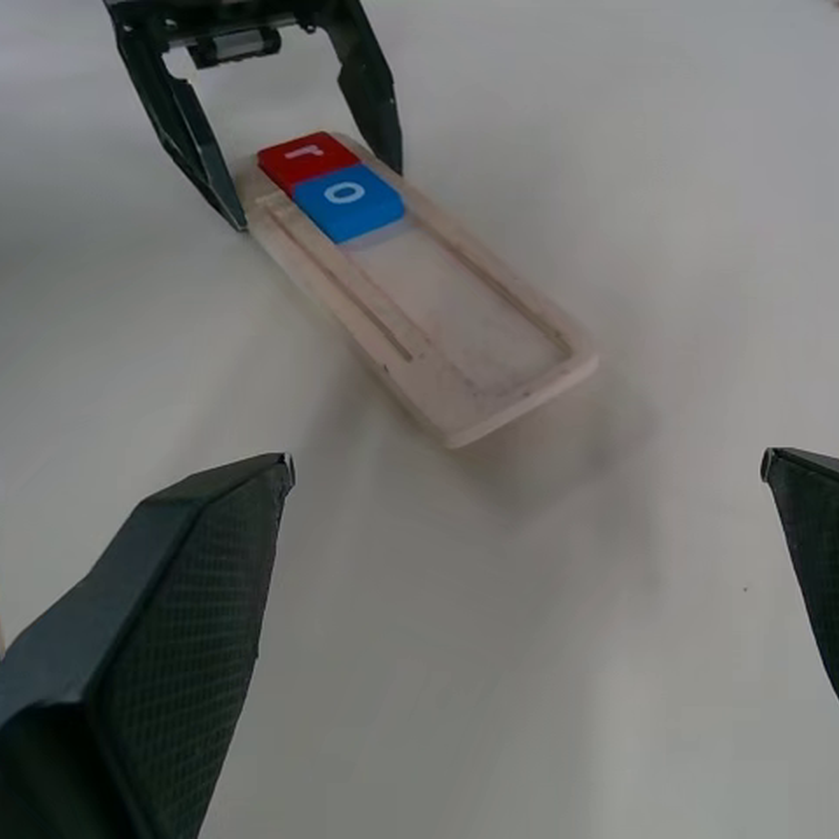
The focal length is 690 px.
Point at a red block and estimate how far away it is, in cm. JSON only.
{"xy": [312, 156], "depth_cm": 28.4}
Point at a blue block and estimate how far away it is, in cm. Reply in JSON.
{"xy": [346, 201], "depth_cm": 26.4}
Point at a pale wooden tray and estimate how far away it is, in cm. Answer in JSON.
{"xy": [471, 348], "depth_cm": 22.2}
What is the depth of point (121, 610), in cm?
6.0
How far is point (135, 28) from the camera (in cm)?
23.9
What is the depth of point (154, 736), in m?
0.06
